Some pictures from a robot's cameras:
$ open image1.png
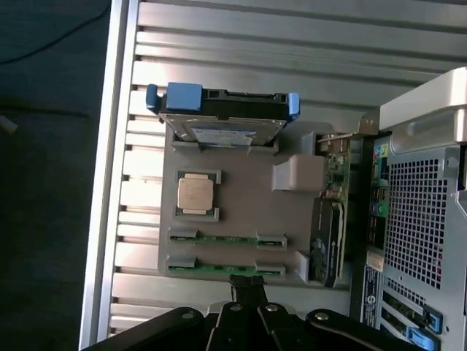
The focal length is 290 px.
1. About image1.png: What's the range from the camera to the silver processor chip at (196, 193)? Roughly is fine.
35 cm.
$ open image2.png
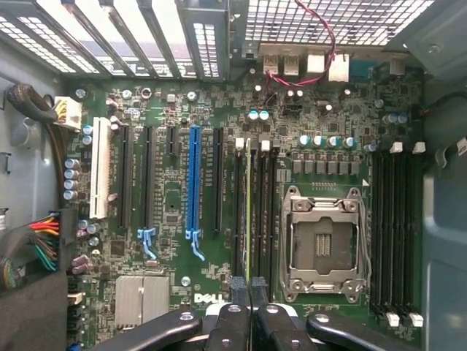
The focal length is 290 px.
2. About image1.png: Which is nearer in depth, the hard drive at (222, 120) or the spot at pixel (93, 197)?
The hard drive at (222, 120).
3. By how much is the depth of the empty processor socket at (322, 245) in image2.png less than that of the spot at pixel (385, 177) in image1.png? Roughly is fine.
7 cm.
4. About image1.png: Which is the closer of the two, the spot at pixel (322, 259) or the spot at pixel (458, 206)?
The spot at pixel (458, 206).
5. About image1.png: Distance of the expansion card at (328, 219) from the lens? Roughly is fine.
30 cm.
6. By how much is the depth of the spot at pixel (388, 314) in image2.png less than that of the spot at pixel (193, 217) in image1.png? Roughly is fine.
11 cm.
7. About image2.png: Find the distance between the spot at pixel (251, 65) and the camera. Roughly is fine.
26 cm.
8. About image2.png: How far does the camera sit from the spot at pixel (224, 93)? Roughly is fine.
26 cm.
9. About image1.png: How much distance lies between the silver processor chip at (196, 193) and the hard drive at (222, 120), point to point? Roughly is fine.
15 cm.
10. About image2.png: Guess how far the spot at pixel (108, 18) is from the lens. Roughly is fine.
17 cm.
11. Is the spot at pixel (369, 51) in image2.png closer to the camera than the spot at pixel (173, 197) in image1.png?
Yes.
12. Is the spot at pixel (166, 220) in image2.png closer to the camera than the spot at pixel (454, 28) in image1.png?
Yes.
